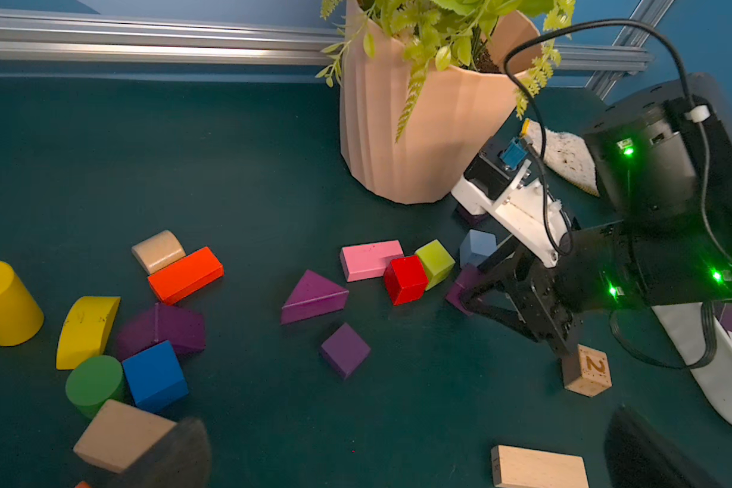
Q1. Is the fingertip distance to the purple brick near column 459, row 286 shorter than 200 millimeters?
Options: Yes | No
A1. No

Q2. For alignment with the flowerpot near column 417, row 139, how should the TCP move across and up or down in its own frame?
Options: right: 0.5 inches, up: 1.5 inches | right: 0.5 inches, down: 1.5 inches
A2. right: 0.5 inches, down: 1.5 inches

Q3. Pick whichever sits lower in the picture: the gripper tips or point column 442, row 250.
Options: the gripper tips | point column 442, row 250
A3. the gripper tips

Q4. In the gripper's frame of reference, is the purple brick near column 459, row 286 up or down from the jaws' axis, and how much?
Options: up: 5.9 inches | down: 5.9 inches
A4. down: 5.9 inches

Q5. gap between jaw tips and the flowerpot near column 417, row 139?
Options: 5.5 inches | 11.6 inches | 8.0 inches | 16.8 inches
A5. 11.6 inches

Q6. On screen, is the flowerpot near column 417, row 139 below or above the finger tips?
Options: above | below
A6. above

